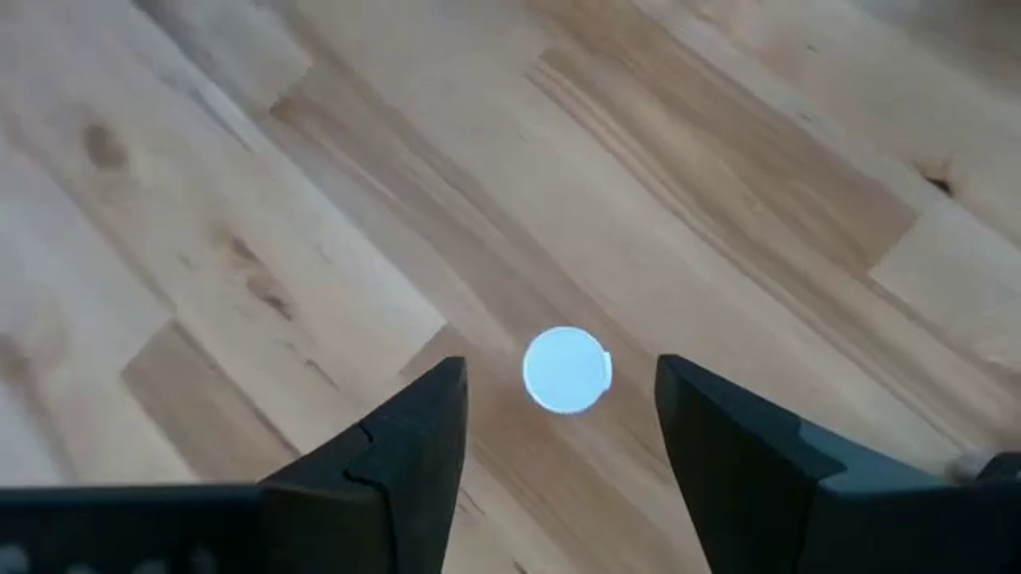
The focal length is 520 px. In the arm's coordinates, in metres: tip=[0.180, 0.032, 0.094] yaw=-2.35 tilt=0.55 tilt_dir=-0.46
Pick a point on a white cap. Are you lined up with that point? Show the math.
White cap: pixel (565, 365)
Going straight down, the gripper lands at: (586, 373)
Offset right in the image ≈ -0.006 m
Offset up in the image ≈ 0.003 m
Image right, in the arm's axes = (cos(yaw), sin(yaw)) = (cos(-2.35), sin(-2.35)) = (-0.703, -0.711)
Image up, in the arm's axes = (-sin(yaw), cos(yaw)) = (0.711, -0.703)
Move = offset right × image right + offset up × image up = -0.006 × (-0.703, -0.711) + 0.003 × (0.711, -0.703) = (0.006, 0.002) m
Goal = tip + move = (0.180, 0.032) + (0.006, 0.002) = (0.186, 0.034) m
Distance to move = √(0.006² + 0.002²) = 0.006 m
Lined up (within 0.02 m)? 0.006 < 0.02, so yes
